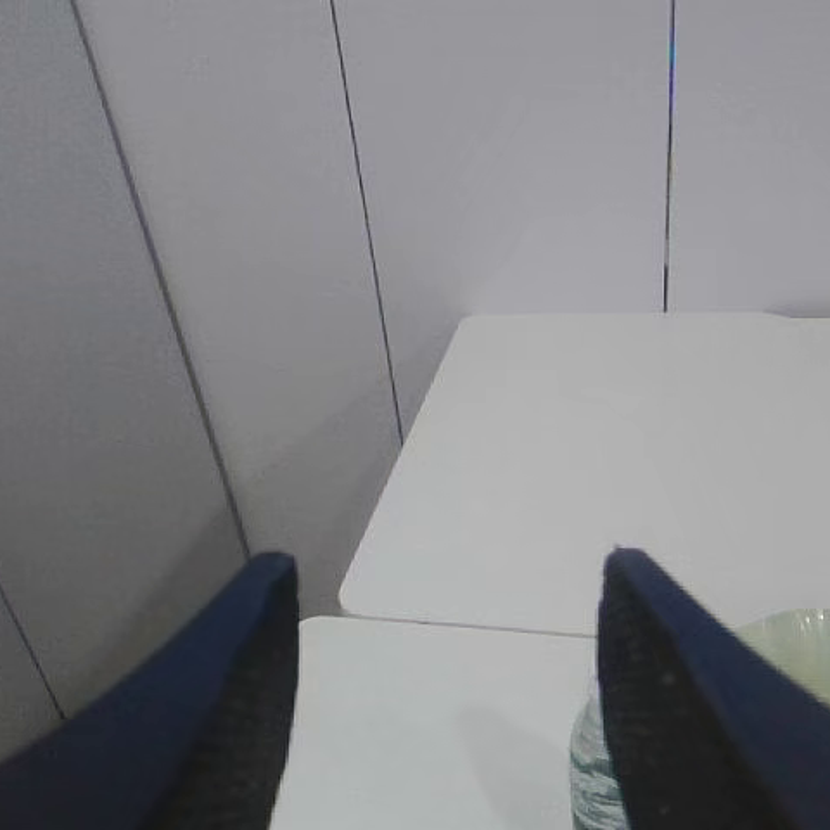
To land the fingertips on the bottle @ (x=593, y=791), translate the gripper 8 centimeters right, 28 centimeters down and 23 centimeters forward.
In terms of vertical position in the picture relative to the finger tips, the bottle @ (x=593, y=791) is further down.
